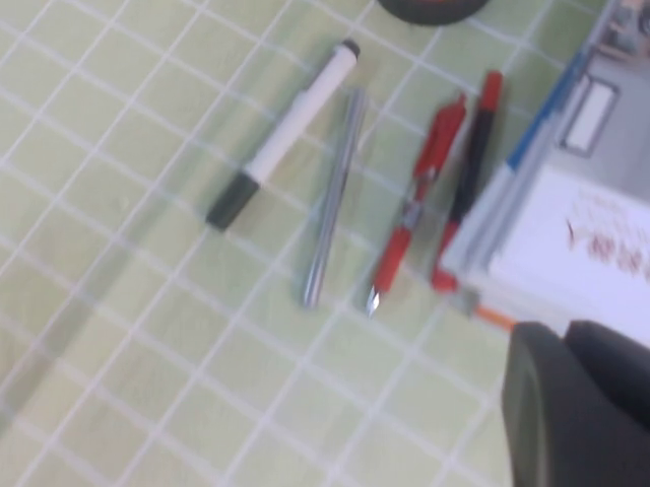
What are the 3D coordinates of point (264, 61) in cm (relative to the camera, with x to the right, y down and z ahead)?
(-3.5, -12.6, 40.8)

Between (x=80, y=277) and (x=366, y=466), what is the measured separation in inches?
8.14

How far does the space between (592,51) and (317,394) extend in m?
0.235

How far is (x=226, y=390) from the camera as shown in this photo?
0.357 meters

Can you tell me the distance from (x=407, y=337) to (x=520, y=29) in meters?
0.210

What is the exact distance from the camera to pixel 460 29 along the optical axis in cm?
39.9

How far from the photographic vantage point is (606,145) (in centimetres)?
30.4

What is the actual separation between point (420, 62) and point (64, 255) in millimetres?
258

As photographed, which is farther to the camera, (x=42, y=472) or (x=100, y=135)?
(x=100, y=135)

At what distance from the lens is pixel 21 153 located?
16.16 inches

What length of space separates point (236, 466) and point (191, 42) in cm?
27.5

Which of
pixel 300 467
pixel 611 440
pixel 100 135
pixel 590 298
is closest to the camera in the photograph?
pixel 611 440

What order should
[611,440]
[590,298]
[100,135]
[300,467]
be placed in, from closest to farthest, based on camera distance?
[611,440]
[590,298]
[300,467]
[100,135]

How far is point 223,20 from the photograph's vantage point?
41.9 cm

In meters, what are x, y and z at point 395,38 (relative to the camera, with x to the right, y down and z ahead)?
(0.051, -0.139, 0.402)

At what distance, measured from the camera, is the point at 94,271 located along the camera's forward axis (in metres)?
0.385

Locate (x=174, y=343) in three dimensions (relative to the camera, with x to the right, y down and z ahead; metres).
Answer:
(-0.085, 0.056, 0.368)

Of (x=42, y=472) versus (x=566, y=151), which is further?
(x=42, y=472)

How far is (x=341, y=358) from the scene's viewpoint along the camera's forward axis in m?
0.355

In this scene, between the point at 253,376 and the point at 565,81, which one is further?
the point at 253,376

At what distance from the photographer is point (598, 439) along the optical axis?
0.067 m

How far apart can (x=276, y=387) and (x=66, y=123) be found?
0.226 m

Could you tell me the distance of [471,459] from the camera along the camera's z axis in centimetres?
33.3
